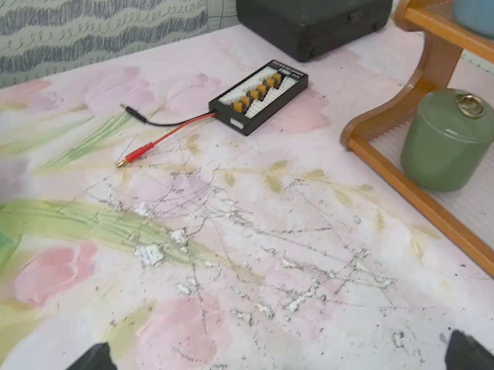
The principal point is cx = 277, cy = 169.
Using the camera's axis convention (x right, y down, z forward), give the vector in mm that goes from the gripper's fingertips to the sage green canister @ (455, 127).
(161, -80, 218)

